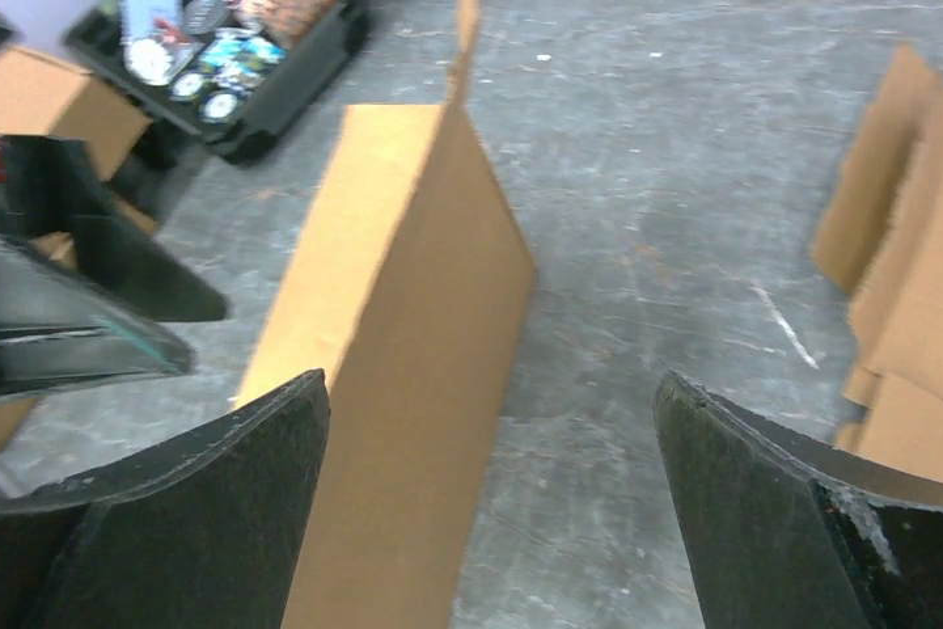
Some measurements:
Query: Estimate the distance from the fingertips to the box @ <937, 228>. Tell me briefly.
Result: Looks like 13.9 inches.
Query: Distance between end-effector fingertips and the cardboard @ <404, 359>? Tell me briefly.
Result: The cardboard @ <404, 359> is 4.6 inches away.
